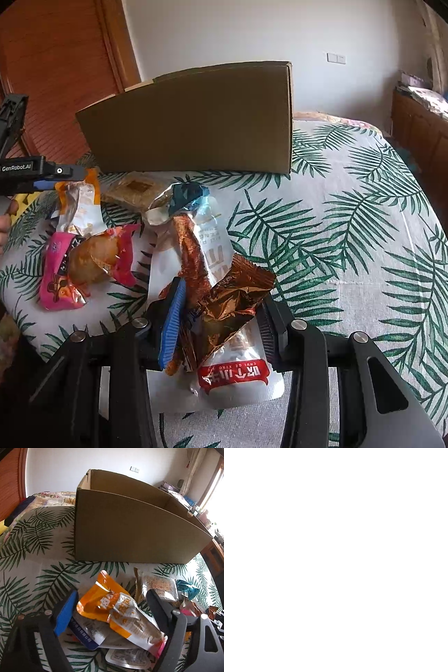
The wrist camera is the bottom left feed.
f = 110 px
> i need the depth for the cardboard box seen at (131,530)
13.5 cm.
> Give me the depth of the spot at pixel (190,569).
26.5 cm.
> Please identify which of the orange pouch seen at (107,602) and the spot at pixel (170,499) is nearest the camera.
The orange pouch seen at (107,602).
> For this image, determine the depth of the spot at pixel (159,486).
164.2 cm.
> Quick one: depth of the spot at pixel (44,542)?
18.2 cm.
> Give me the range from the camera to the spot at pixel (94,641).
9.5 cm.
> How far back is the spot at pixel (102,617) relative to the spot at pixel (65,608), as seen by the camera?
2.2 cm.
